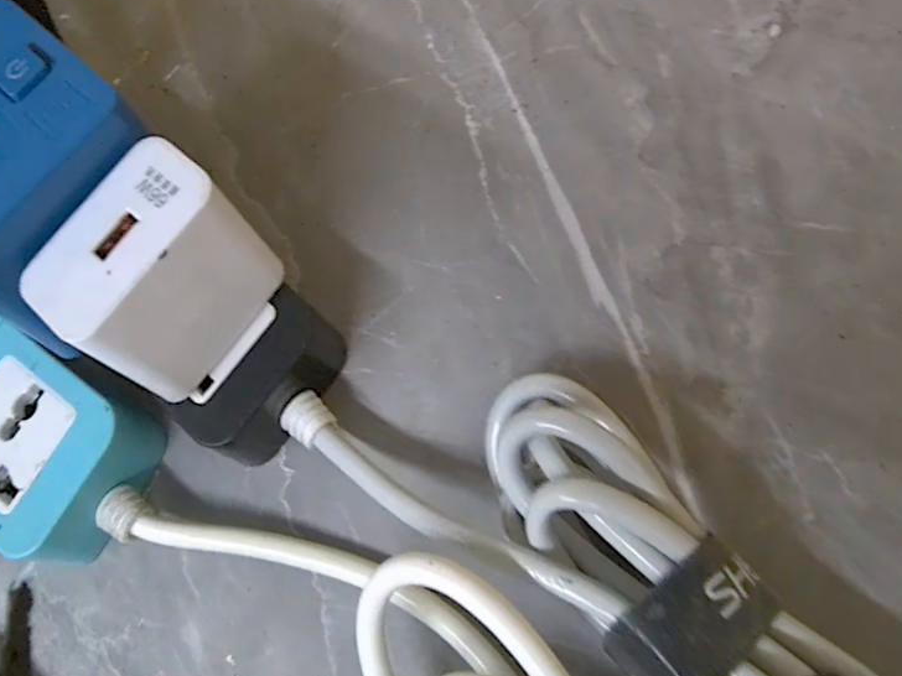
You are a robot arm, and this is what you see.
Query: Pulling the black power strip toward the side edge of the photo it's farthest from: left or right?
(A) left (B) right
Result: B
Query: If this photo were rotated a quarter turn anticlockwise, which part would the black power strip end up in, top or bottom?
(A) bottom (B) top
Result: A
